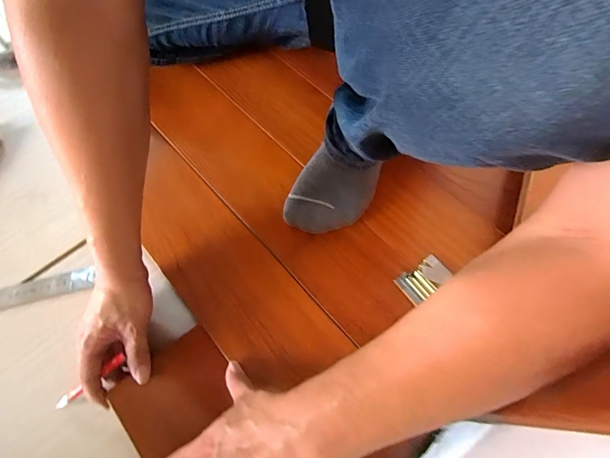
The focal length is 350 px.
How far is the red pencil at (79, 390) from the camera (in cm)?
39.6
